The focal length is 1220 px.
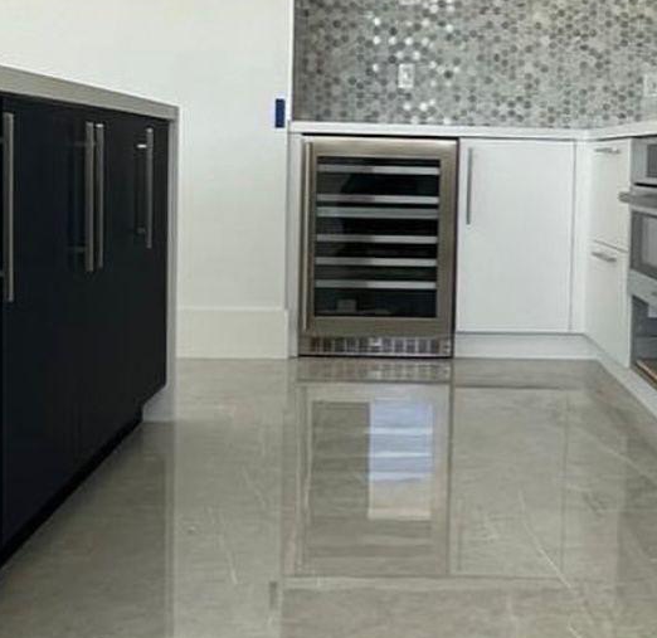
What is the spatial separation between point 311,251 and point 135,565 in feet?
7.47

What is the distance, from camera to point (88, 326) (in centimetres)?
253

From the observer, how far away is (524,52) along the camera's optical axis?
484 centimetres

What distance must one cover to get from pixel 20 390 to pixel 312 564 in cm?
59

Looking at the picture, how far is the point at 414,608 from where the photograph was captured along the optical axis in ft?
6.57

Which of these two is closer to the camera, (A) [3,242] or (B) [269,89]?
(A) [3,242]

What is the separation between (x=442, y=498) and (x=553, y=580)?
541 mm

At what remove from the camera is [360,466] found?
9.55 ft

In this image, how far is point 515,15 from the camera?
4819 millimetres

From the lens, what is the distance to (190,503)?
2597mm

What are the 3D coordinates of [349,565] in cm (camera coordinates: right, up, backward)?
(4, -44, -222)

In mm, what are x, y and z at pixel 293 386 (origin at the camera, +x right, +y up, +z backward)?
(-104, -211, -3882)

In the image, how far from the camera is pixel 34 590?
6.94ft

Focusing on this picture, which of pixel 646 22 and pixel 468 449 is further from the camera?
pixel 646 22

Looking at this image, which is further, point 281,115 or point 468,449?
point 281,115

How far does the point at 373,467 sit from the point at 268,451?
0.29m

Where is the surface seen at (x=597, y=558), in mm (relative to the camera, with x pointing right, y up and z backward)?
(495, -440, -2231)

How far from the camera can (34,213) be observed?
6.93 ft

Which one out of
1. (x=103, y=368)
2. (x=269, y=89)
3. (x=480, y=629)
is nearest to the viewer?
(x=480, y=629)

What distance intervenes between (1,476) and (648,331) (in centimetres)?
196

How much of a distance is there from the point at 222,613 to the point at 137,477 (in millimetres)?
867

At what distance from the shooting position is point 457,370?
4.23 meters

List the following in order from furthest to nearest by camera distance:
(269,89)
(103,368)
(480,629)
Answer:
(269,89)
(103,368)
(480,629)
